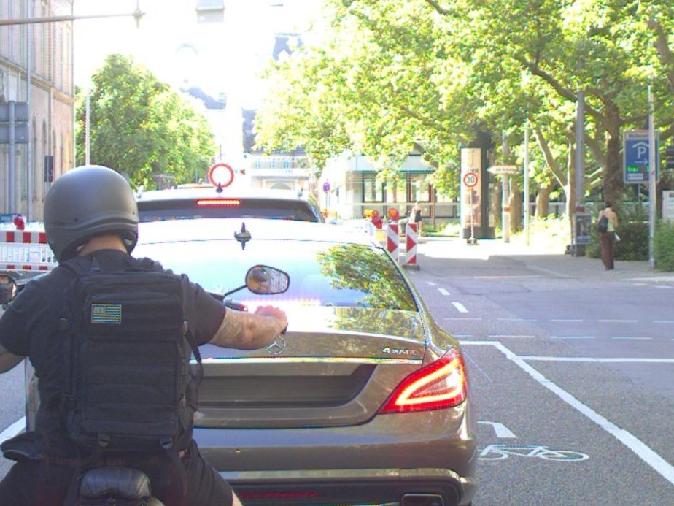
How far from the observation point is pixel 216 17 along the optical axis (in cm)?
5194

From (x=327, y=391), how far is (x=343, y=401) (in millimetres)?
70

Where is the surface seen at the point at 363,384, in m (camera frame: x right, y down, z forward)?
(0.10, 0.50, 9.62)

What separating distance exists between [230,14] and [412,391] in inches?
1678

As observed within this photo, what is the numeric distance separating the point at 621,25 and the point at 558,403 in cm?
3801

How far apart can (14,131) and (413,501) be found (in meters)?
55.7

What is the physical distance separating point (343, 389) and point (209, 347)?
2.84 meters

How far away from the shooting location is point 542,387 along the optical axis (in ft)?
68.4

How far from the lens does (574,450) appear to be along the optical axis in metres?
15.5

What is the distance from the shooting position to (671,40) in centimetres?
5623

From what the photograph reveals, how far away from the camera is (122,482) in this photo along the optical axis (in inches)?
268

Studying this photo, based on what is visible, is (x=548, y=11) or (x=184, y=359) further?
(x=548, y=11)

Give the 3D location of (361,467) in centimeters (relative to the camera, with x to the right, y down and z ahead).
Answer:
(9, 82, 962)

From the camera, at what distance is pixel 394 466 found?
31.6 ft

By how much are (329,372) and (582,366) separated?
14.2 meters

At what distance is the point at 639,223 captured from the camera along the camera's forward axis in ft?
206

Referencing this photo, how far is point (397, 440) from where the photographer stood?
31.8ft

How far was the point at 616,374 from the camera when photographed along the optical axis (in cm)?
2279

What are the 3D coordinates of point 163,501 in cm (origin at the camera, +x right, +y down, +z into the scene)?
(-46, 65, 663)
